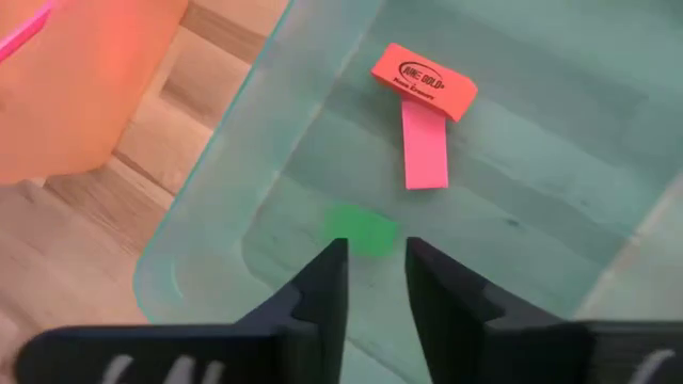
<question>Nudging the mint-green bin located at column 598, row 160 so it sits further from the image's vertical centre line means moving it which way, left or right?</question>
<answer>right</answer>
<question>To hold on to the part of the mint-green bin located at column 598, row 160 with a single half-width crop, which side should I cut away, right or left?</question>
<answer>left</answer>
